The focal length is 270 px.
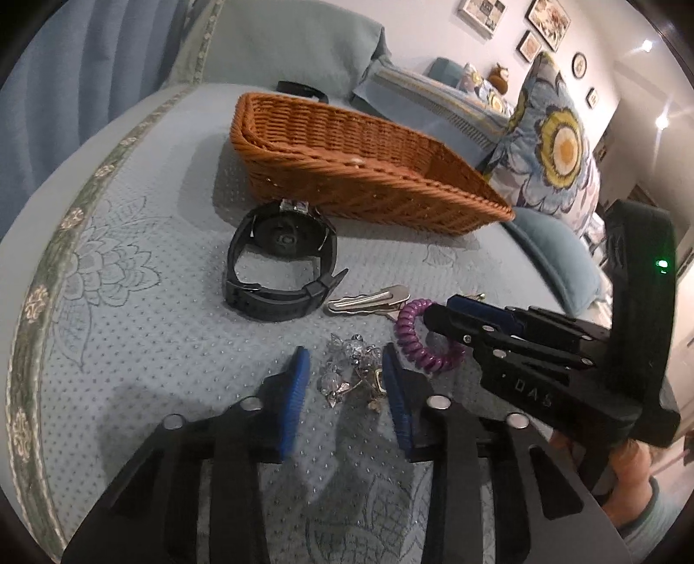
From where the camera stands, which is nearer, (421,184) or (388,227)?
(421,184)

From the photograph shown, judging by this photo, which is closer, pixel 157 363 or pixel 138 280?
pixel 157 363

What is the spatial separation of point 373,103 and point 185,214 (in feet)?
2.960

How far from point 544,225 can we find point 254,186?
1.682ft

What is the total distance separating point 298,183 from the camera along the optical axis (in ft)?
0.536

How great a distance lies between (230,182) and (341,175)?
11.7 centimetres

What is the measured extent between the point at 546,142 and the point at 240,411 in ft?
1.934

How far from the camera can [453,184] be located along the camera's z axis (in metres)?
0.317

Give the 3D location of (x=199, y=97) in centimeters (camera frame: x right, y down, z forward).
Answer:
(-34.8, -44.9, 44.0)

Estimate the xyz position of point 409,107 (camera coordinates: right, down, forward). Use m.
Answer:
(0.191, -0.545, 0.663)

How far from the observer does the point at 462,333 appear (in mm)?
142

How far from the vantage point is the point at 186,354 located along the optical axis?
0.354 feet

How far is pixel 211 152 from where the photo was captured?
0.235 m

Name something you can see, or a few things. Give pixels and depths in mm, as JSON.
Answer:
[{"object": "flowered cushion", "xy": [551, 143], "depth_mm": 344}, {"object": "quilted bedspread", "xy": [129, 313], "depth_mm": 107}, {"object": "black wristwatch", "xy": [282, 264], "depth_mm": 166}, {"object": "silver hair clip", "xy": [371, 299], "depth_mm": 165}]

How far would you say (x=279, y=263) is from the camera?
16.6 centimetres

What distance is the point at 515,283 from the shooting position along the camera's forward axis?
0.275 meters

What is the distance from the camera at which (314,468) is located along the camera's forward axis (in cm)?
9.6
